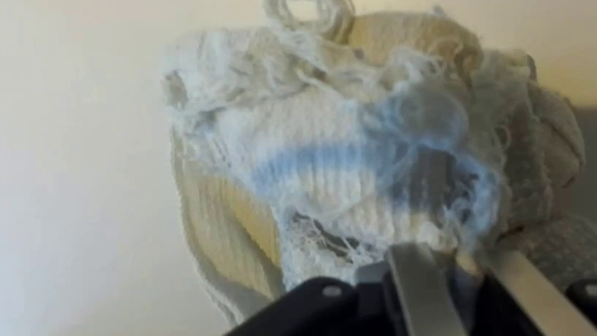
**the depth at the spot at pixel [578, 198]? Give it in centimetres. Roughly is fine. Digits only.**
23

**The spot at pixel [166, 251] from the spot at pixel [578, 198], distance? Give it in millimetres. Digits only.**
219

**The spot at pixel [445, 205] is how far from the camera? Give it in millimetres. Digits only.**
125

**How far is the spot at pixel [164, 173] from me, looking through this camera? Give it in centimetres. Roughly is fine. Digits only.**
30

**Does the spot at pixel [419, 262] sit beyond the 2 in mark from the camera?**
Yes

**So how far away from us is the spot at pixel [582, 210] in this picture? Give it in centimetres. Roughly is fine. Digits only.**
23

